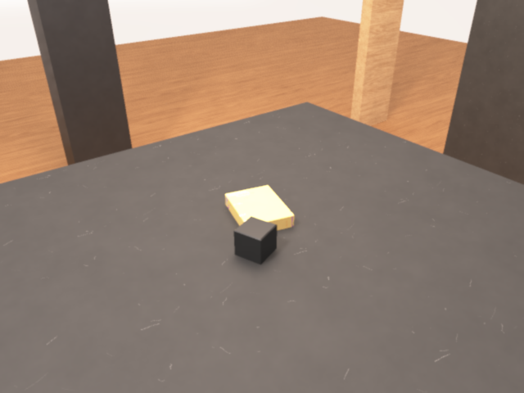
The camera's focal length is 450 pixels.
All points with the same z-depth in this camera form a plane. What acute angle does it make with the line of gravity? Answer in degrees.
30

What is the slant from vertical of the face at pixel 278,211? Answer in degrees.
90

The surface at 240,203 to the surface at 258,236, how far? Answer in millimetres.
134

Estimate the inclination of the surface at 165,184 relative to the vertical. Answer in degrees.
90

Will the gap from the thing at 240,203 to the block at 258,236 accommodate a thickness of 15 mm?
nope

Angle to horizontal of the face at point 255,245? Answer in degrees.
90

